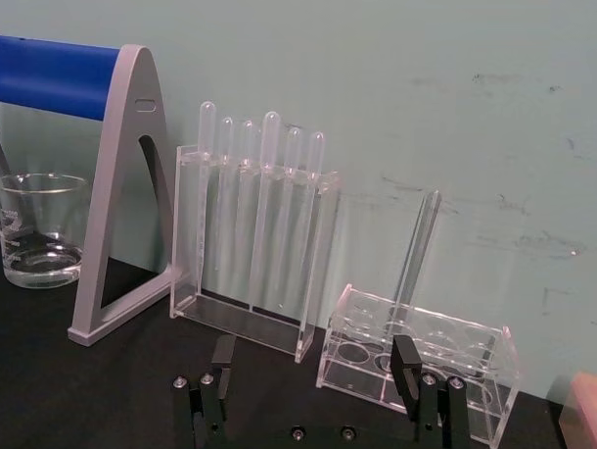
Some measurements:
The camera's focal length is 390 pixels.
(1) Which is farther from the spot the photo was taken from, the spot at [218, 109] or the spot at [412, 56]?
Solution: The spot at [218, 109] sits farther back.
(2) What distance is the spot at [377, 214] from the camera at?
Solution: Close to 39.4 cm.
(3) Length of the straight line joining the spot at [193, 43] and the spot at [412, 56]?
Solution: ~23.7 cm
(4) what's the real distance the spot at [189, 155] to the spot at [18, 89]
Solution: About 19.4 cm, straight-line.
(5) From this vantage point, how far off is the spot at [18, 89]?
Solution: It's about 39.0 cm away.
(6) need distance the spot at [536, 361] to the spot at [218, 109]
Solution: About 41.9 cm, straight-line.
